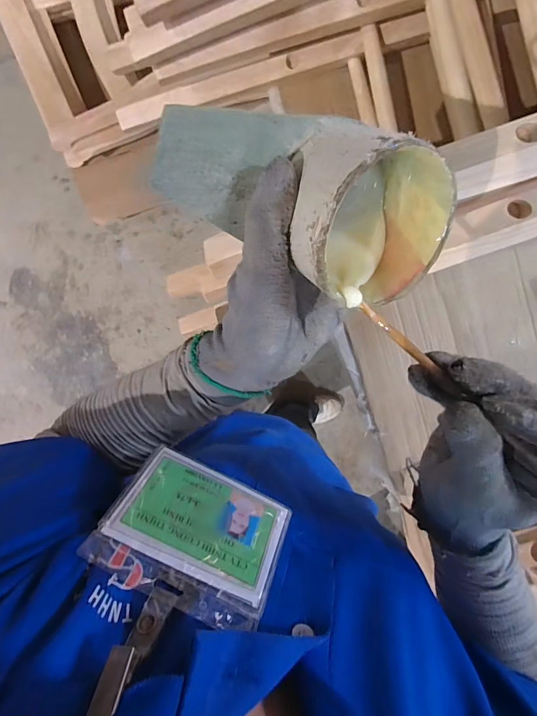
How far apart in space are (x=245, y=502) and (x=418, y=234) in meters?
0.193

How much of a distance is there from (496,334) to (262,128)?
644mm

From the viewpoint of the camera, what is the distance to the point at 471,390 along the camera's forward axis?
0.181 m

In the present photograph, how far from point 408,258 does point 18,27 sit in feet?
4.679

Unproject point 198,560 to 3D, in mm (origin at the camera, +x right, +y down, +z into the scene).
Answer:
(-39, 112, 208)

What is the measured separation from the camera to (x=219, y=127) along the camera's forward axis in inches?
6.53

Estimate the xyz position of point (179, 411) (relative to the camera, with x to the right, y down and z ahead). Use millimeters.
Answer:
(-64, 39, 270)

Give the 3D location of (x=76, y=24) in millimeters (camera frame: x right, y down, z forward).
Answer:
(-553, -959, 1083)

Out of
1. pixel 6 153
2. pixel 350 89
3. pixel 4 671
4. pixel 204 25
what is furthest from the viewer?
pixel 6 153

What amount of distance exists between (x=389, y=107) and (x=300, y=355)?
53.9 cm

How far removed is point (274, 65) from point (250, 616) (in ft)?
2.371

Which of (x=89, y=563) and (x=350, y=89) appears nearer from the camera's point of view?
(x=89, y=563)

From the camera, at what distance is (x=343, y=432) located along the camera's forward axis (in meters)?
1.353

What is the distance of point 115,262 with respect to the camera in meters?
1.316

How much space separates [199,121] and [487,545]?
28.5 cm

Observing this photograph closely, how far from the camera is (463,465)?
0.192 meters

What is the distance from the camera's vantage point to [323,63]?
1.964ft

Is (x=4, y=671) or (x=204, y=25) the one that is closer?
(x=4, y=671)

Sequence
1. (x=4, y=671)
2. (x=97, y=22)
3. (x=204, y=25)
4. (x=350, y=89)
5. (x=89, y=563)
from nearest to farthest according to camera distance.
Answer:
(x=4, y=671) < (x=89, y=563) < (x=204, y=25) < (x=350, y=89) < (x=97, y=22)

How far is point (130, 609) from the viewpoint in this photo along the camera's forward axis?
18.4 cm

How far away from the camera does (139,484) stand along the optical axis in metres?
0.233

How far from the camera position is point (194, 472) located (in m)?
0.248

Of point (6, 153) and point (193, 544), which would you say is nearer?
point (193, 544)
